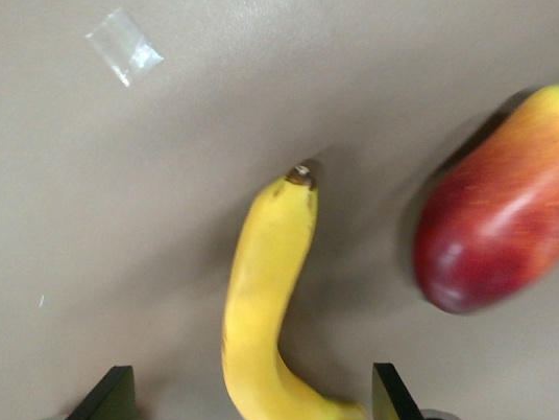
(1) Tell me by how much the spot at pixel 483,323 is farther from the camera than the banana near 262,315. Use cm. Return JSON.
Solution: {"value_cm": 4.8}
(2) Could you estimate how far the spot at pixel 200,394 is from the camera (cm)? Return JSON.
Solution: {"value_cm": 27.9}
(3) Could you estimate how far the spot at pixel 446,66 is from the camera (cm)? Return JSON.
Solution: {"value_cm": 20.3}
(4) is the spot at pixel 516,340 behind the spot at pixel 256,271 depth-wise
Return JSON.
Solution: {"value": true}
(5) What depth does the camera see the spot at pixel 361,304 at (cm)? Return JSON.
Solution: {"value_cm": 25.4}
